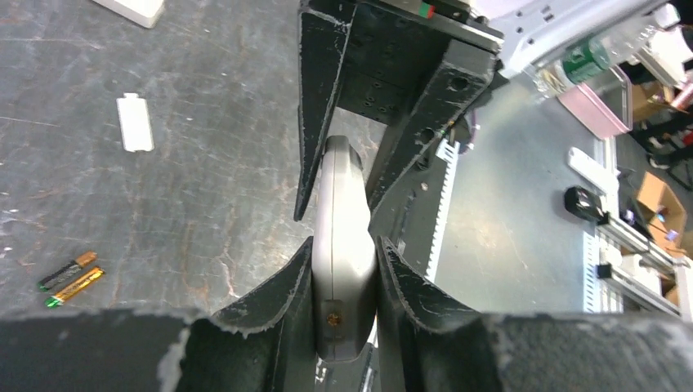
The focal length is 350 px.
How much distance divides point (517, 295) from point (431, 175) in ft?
0.766

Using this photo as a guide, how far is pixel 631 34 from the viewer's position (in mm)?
600

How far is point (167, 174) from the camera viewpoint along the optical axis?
352 millimetres

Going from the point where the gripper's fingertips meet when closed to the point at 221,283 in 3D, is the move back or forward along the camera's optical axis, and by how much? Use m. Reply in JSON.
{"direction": "forward", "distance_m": 0.201}

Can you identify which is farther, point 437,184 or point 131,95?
point 437,184

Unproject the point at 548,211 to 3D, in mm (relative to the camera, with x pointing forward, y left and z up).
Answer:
(647, -362, -26)

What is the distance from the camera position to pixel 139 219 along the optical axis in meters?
0.330

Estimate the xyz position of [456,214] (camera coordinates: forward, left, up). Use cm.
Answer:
(53.0, -15.6, -2.6)

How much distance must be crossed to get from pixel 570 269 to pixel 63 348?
0.744 m

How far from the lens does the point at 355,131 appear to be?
48.0 centimetres

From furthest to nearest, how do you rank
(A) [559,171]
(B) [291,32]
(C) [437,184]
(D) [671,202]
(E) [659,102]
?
(E) [659,102], (D) [671,202], (A) [559,171], (C) [437,184], (B) [291,32]

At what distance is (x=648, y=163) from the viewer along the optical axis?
264.9 centimetres

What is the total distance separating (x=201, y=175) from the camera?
1.205 feet

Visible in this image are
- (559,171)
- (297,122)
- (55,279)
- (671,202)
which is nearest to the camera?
(55,279)

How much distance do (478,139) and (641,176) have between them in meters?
2.372

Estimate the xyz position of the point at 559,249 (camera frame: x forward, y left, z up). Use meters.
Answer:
(0.631, -0.373, -0.094)

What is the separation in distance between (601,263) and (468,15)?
0.724 metres

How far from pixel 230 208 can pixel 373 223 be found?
0.575 ft

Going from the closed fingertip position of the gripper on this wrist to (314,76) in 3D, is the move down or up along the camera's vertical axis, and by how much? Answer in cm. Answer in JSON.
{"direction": "up", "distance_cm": 7.3}

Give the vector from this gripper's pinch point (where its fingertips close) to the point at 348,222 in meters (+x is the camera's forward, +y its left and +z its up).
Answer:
(-0.020, -0.001, 0.009)

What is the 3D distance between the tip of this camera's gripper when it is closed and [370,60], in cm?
8.7

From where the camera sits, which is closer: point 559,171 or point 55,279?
point 55,279

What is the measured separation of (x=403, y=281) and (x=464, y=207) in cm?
47.6

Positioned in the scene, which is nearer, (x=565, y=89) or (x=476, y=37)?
(x=476, y=37)

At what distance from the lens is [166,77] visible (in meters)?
0.376

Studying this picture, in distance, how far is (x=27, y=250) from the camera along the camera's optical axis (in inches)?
11.23

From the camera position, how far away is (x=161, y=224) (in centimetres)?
33.8
